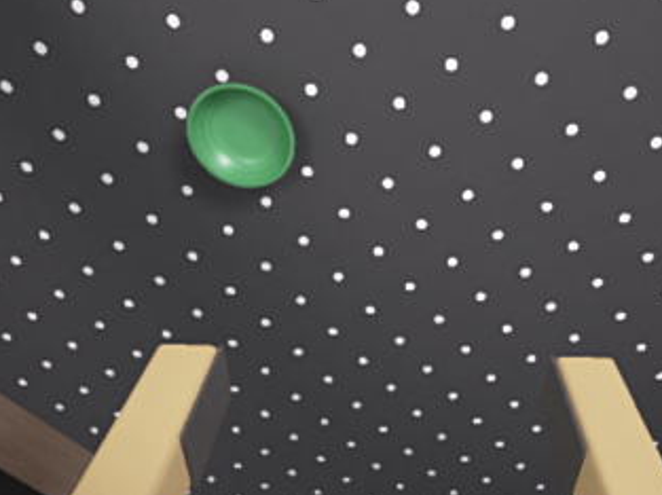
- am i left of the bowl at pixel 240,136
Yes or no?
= No
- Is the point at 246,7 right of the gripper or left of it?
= left
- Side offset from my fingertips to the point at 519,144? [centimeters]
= right 9.5
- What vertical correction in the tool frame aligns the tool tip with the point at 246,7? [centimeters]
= up 3.8
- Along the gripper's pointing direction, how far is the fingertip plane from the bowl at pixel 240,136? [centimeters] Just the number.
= 31.7
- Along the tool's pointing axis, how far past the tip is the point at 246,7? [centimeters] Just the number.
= 31.9
